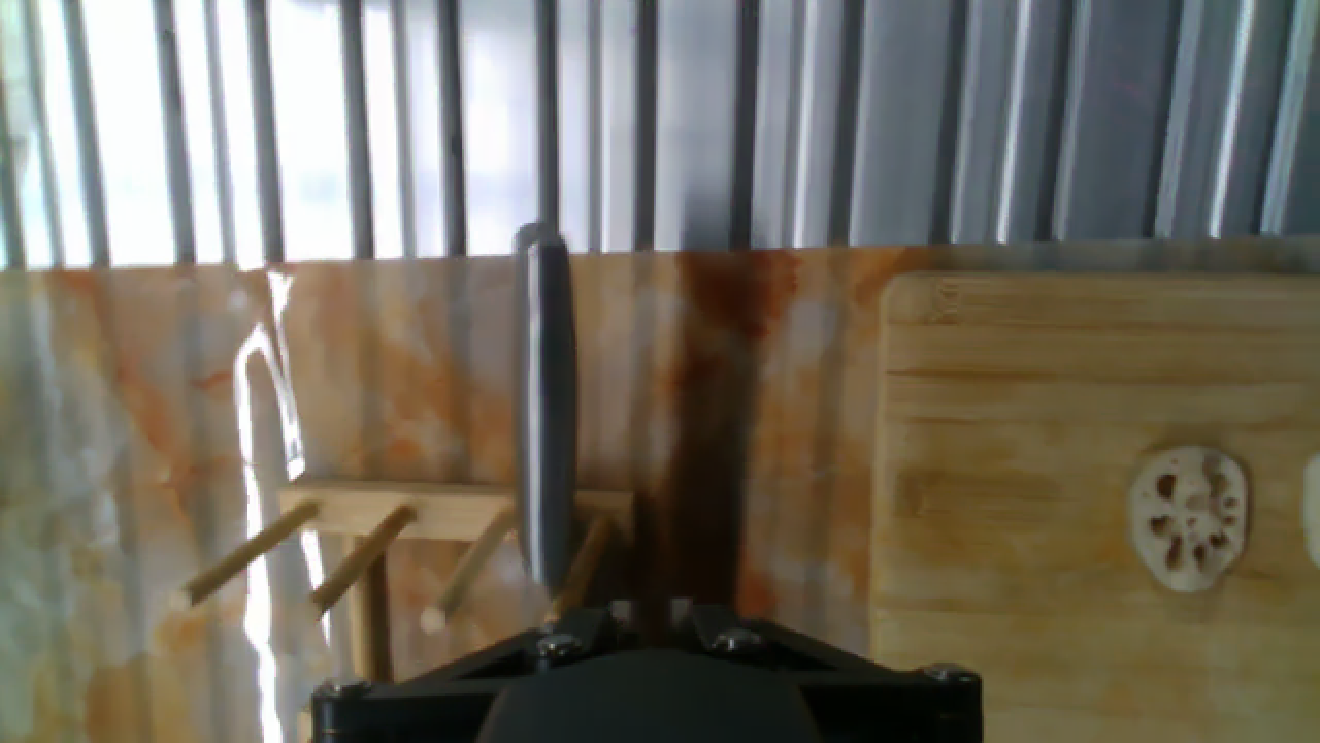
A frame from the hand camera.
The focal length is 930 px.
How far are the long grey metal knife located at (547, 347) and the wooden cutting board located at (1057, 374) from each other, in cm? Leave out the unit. 20.0
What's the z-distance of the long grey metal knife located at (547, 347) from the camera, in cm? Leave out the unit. 30.0
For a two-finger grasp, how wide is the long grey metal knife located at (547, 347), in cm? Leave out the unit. 2.0
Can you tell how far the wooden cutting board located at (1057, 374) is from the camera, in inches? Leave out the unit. 14.3
